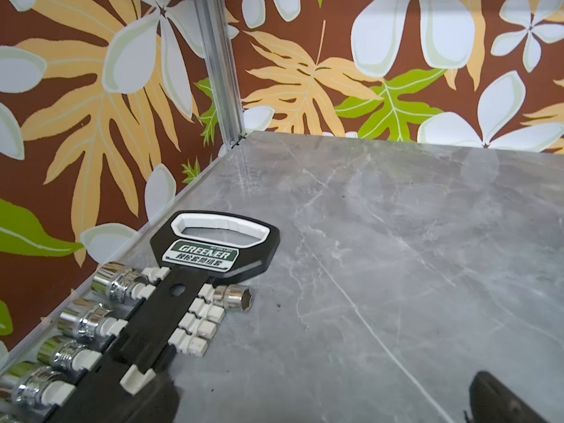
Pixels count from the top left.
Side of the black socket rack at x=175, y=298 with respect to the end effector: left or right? left
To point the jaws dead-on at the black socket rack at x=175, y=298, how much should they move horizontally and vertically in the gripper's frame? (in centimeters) 12.6 to the left, then 8.4 down
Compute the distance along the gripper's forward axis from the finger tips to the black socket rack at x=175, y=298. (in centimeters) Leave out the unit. 14.0
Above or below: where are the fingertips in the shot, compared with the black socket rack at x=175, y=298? below
